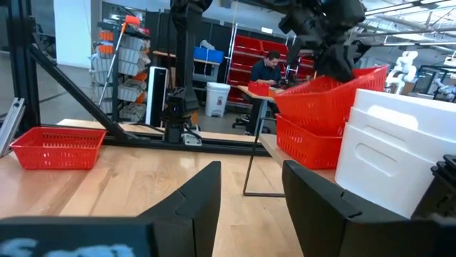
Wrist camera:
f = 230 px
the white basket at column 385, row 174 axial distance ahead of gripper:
0.096 m
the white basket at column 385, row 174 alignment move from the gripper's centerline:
Right by 0.141 m and down by 0.062 m
